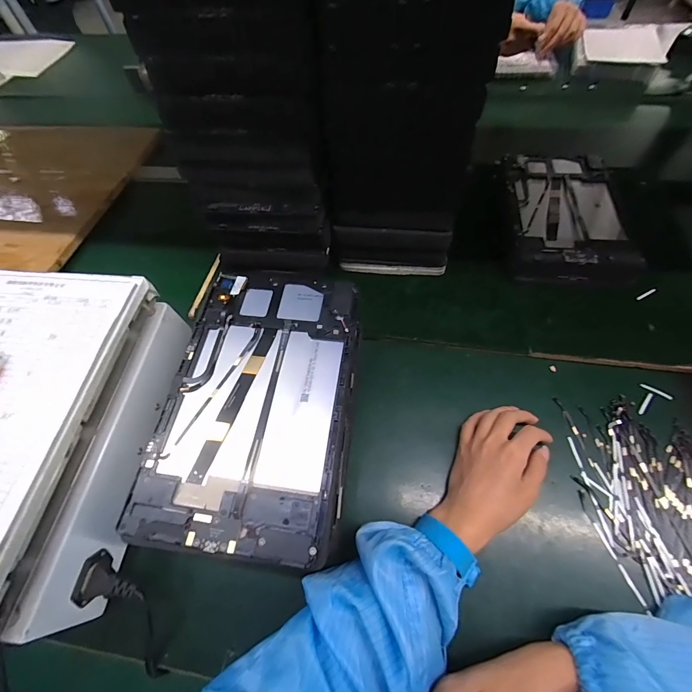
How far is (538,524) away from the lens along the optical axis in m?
0.34

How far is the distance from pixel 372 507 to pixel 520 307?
0.30 metres

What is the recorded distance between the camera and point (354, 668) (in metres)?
0.25

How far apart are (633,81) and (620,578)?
104.3 cm

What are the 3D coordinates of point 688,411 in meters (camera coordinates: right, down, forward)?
(0.376, 0.072, 0.370)

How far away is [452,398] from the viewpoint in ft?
1.33

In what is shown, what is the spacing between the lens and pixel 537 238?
455 millimetres

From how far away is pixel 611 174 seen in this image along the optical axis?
1.710ft

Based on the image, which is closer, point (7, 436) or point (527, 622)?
point (7, 436)

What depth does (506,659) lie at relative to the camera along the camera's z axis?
10.15 inches

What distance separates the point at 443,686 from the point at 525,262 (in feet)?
1.45

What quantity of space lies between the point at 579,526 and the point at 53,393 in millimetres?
494

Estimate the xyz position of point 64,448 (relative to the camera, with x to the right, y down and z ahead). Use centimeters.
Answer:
(-22.4, 8.2, 26.9)

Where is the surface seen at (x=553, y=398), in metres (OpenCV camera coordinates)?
(0.243, 0.061, 0.393)

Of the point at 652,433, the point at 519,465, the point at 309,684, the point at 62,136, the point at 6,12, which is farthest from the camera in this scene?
the point at 6,12

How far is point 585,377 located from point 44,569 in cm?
55.3

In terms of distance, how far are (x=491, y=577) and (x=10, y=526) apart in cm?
39.3

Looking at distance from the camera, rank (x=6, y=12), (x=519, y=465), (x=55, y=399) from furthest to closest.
(x=6, y=12) > (x=519, y=465) > (x=55, y=399)

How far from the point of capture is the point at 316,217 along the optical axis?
0.41 m

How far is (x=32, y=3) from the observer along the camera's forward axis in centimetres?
142.8

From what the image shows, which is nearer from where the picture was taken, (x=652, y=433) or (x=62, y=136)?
(x=652, y=433)

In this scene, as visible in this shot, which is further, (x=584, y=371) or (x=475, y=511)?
(x=584, y=371)

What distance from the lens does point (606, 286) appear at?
51.0 cm
